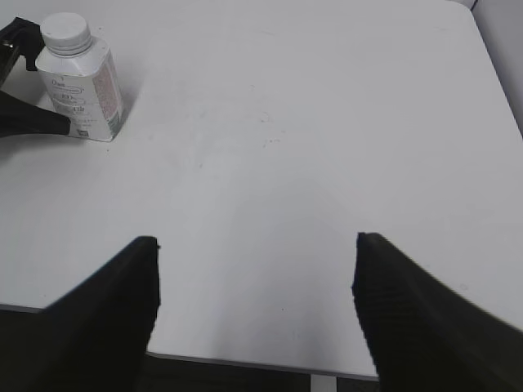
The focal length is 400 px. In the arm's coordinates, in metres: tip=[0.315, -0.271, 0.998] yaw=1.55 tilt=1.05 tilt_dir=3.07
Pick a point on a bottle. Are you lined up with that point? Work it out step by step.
Bottle: at (82, 93)
Where the gripper would land if lowered vertically: (230, 390)
Gap right in the picture: about -0.151 m
Gap up in the picture: about 0.246 m
Picture right, in the arm's axes = (cos(yaw), sin(yaw)) = (cos(1.55), sin(1.55)) = (0.021, 1.000)
Picture up, in the arm's axes = (-sin(yaw), cos(yaw)) = (-1.000, 0.021)
Move = gap right * picture right + gap up * picture up = -0.151 * (0.021, 1.000) + 0.246 * (-1.000, 0.021) = (-0.249, -0.146) m
Goal = tip + move = (0.315, -0.271) + (-0.249, -0.146) = (0.066, -0.417) m
Distance to move = sqrt((-0.249)^2 + (-0.146)^2) = 0.289 m
Lined up (within 0.02 m)? 0.289 >= 0.02, so no
